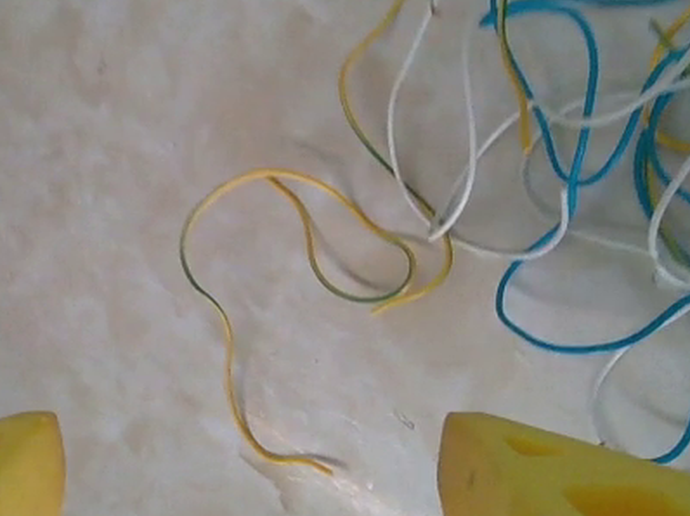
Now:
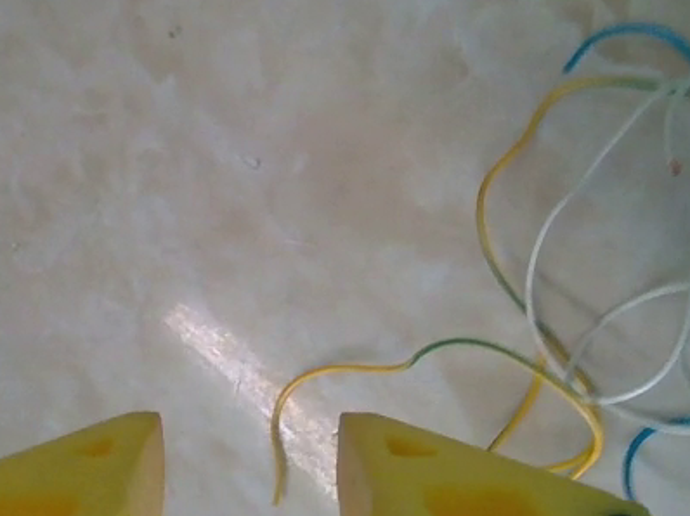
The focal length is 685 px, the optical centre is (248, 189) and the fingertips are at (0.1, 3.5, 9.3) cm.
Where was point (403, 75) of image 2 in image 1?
[267, 39]
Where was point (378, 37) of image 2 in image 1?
[244, 18]
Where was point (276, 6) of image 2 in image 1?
[168, 23]
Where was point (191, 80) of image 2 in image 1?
[118, 99]
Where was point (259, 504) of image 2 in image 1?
[223, 441]
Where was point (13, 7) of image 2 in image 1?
out of view
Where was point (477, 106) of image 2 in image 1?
[325, 41]
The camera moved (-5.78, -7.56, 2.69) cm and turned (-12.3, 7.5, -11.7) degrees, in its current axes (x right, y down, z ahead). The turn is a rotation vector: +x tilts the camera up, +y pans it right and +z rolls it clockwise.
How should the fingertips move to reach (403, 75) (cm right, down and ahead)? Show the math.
Same point in image 1: (267, 39)
Lens distortion: small
With the camera's turn undone = (267, 39) rotated by (12.3, -7.5, 11.7) degrees = (224, -127)
Shift in y = -127 - 75 = -202 px
Pixels from centre = -127 - 189 = -316 px
Depth = (focal length · move down - pixels from centre · move ahead) / shift = (685 · (-7.56) - (-316) · 2.69) / (-202) = (-5178.6 - (-850.04)) / (-202) = -4328.56 / (-202) = 21.4 cm
Right of the camera = (x - centre x) · depth / focal length = (403 - 248) · 21.4 / 685 = 4.8 cm
Down from the camera = (y - centre y) · depth / focal length = (75 - 189) · 21.4 / 685 = -3.6 cm
Offset = (right, down, depth) - fingertips = (4.8, -3.6, 21.4) - (0.1, 3.5, 9.3) = (4.7, -7.1, 12.1) cm
Between the fingers? no
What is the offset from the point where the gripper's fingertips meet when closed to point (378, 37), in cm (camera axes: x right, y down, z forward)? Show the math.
Same point in image 1: (244, 18)
Lens distortion: small
With the camera's turn undone = (244, 18) rotated by (12.3, -7.5, 11.7) degrees = (204, -157)
Shift in y = -157 - 37 = -194 px
Pixels from centre = -157 - 189 = -346 px
Depth = (focal length · move down - pixels from centre · move ahead) / shift = (685 · (-7.56) - (-346) · 2.69) / (-194) = (-5178.6 - (-930.74)) / (-194) = -4247.86 / (-194) = 21.9 cm
Right of the camera = (x - centre x) · depth / focal length = (378 - 248) · 21.9 / 685 = 4.2 cm
Down from the camera = (y - centre y) · depth / focal length = (37 - 189) · 21.9 / 685 = -4.9 cm
Offset = (right, down, depth) - fingertips = (4.2, -4.9, 21.9) - (0.1, 3.5, 9.3) = (4.1, -8.4, 12.6) cm
Between the fingers? no
